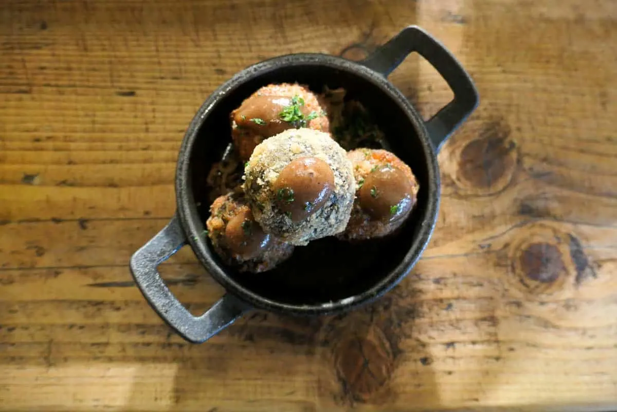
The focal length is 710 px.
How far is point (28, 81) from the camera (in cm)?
44.0
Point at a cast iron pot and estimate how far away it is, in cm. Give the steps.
Pixel: (323, 258)
Endpoints: (164, 320), (456, 61)
Span in the image = sqrt((456 - 164)^2 + (320 - 61)^2) = 390 px
Real span ≈ 21.0 cm
Distance from the camera = focal length * real span / span in the image = 710 * 21.0 / 390 = 38.2 cm
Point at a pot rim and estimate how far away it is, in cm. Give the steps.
Pixel: (197, 225)
Endpoints: (175, 188), (440, 183)
Span in the image = sqrt((440 - 175)^2 + (188 - 183)^2) = 265 px
Real span ≈ 13.7 cm
Distance from the camera = focal length * real span / span in the image = 710 * 13.7 / 265 = 36.7 cm
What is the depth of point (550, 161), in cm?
44.6
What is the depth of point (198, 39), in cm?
44.1
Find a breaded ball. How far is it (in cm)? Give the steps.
Pixel: (300, 185)
Endpoints: (279, 133), (321, 237)
Span in the image = sqrt((321 - 279)^2 + (237 - 133)^2) = 112 px
Real span ≈ 5.2 cm
Distance from the camera = focal length * real span / span in the image = 710 * 5.2 / 112 = 33.0 cm
